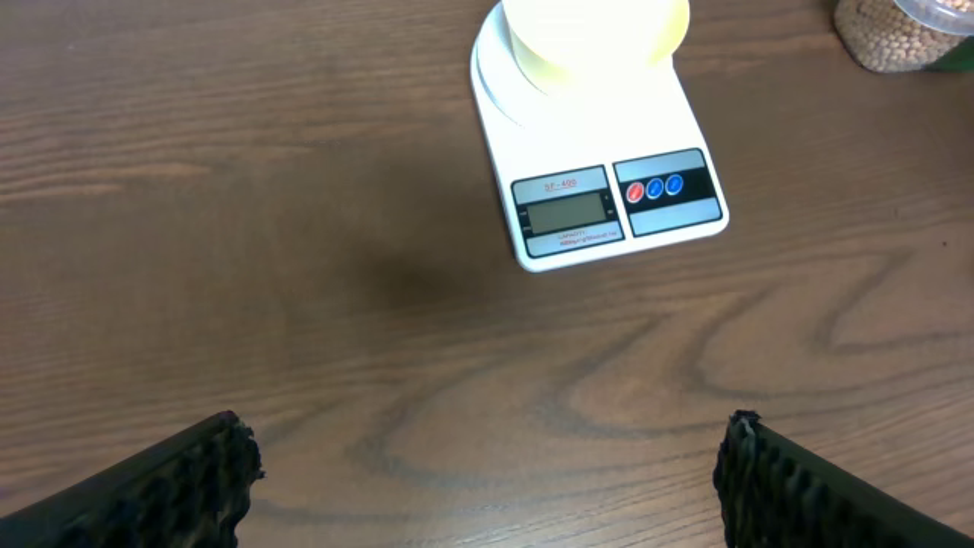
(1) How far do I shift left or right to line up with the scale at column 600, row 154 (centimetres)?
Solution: Should be 7.6 cm to the right.
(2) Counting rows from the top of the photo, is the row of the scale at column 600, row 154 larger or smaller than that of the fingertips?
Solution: The row number is smaller for the scale at column 600, row 154.
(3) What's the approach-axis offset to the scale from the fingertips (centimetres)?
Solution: 27.5 cm or so.
